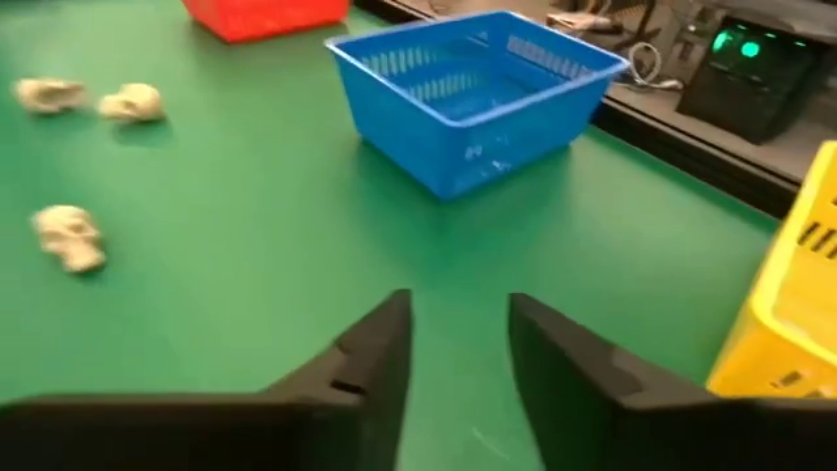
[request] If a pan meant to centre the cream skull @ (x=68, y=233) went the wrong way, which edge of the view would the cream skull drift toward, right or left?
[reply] left
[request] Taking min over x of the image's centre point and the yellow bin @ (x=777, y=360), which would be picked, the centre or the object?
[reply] the centre
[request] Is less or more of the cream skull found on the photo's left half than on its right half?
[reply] more
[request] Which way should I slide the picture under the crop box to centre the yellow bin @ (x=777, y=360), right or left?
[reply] left
